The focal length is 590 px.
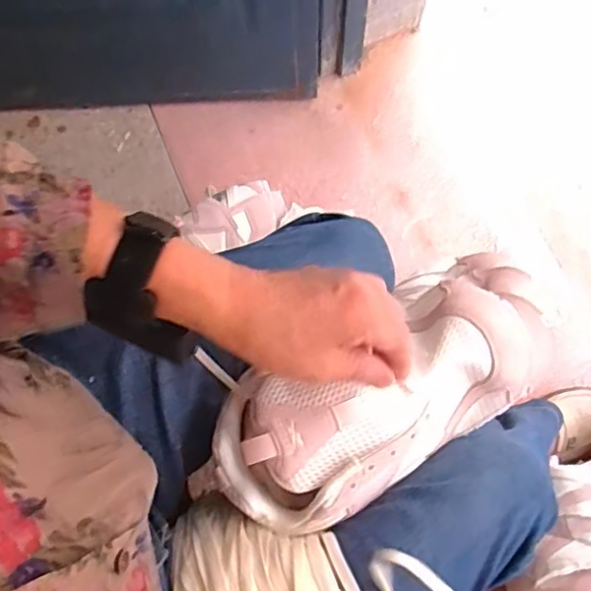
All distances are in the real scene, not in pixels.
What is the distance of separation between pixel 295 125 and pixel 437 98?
0.25 meters

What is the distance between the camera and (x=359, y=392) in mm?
383

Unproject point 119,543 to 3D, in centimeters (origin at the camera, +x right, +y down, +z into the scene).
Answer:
(-8.5, 12.0, 28.8)

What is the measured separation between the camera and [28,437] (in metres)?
0.29

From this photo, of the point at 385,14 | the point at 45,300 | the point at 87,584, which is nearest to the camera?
the point at 87,584

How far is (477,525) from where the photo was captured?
0.39 meters

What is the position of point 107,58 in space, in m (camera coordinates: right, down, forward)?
(-0.281, -0.354, 0.887)

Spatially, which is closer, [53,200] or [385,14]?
[53,200]

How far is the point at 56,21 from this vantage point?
0.80 m

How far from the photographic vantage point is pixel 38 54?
863 millimetres

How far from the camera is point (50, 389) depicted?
333 mm

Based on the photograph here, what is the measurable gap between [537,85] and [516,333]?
2.816ft

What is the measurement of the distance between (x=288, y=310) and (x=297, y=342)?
0.02 meters

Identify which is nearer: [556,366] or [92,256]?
[92,256]

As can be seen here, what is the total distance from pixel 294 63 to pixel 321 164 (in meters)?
0.17

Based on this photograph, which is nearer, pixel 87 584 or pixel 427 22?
pixel 87 584

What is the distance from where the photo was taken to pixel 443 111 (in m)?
1.03

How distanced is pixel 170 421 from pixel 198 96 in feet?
2.29

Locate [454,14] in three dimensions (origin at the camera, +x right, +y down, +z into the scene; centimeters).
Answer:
(29.3, -51.8, 109.3)

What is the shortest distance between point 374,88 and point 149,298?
2.750ft

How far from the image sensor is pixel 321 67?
100.1 cm

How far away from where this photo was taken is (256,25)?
0.87 metres

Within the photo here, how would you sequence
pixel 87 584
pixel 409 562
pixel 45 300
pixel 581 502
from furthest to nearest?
pixel 581 502, pixel 409 562, pixel 45 300, pixel 87 584
